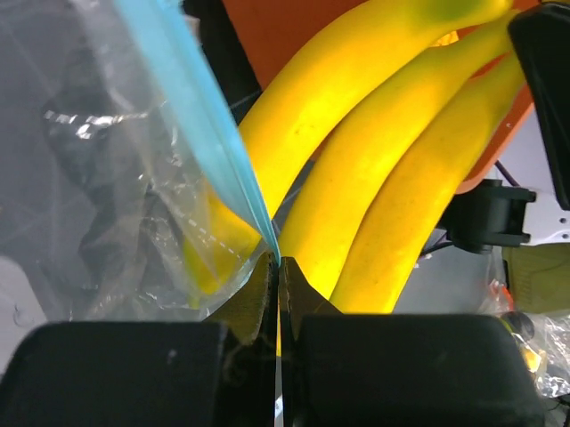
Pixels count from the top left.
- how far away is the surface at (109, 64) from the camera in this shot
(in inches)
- around 9.5 inches
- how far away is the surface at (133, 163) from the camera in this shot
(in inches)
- around 10.3 inches
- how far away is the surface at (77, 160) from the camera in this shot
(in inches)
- around 9.3 inches
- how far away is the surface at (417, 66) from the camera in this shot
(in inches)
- around 6.6 inches
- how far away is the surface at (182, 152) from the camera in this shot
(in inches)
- around 10.7 inches
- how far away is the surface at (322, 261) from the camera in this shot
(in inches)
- around 6.5 inches
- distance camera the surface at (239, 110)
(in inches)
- around 12.3 inches
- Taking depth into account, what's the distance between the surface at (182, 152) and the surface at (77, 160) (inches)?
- around 2.8 inches
